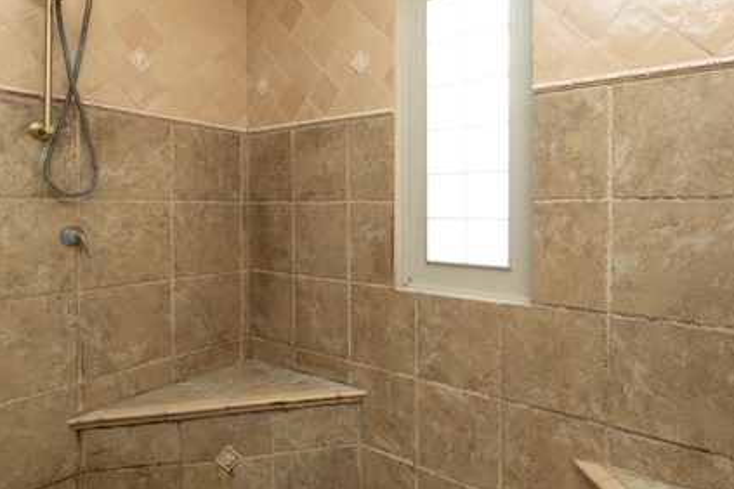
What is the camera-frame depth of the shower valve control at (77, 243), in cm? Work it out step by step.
Opposite edges: (58, 234), (90, 251)
Actual size parallel to the image plane ≈ 12.2 cm
Size in the image = √((90 - 58)² + (251 - 234)²) = 36 px
Focal length ≈ 430 px
Distance = focal length · actual size / size in the image = 430 · 12.2 / 36 = 145.7 cm
